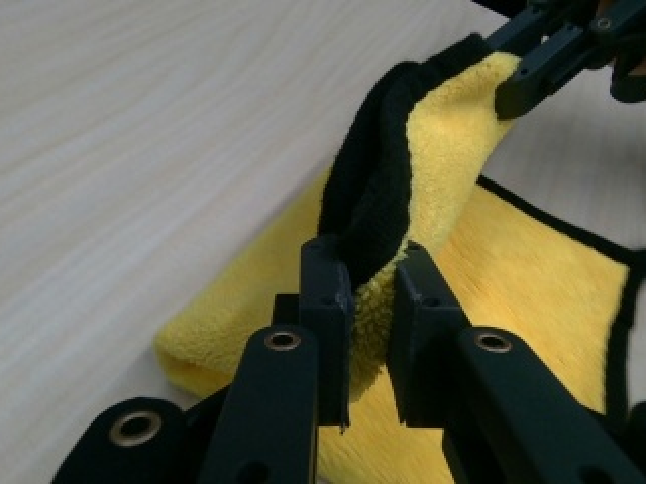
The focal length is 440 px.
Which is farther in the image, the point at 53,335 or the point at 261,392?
the point at 53,335

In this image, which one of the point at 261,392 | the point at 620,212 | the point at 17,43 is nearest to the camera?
the point at 261,392

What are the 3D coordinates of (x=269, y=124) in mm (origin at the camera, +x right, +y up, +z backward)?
(-32, 71, -261)

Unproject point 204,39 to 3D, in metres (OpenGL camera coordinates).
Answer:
(-0.081, 0.139, -0.299)

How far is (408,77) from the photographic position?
15.6 cm

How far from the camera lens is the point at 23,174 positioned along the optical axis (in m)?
0.203

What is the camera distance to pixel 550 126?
33.0 centimetres

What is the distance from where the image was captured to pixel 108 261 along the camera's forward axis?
186 millimetres

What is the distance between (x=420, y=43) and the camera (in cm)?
36.5

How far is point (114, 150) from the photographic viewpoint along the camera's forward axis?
224 millimetres

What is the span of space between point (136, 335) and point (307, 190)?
110mm

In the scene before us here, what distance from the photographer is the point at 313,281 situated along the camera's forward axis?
85 mm

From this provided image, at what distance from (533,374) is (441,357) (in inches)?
0.65

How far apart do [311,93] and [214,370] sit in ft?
0.643

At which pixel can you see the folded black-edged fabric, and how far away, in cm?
(376, 265), 9.2 cm

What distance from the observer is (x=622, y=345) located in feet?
0.721

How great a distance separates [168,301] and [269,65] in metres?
0.187

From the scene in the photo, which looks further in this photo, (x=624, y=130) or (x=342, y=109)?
(x=624, y=130)
